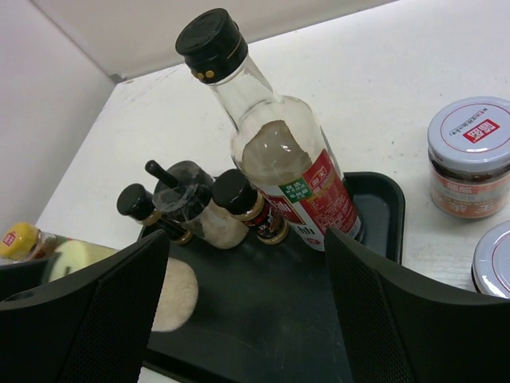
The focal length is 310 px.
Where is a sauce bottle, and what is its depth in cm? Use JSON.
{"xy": [282, 152], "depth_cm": 19.4}
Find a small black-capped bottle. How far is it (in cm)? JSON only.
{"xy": [234, 193], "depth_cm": 28.7}
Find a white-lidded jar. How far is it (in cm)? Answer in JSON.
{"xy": [491, 259], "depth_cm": 18.3}
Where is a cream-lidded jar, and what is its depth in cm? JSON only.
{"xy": [470, 132], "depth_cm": 22.5}
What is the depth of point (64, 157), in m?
0.775
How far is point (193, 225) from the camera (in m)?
0.335
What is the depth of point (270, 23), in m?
0.599
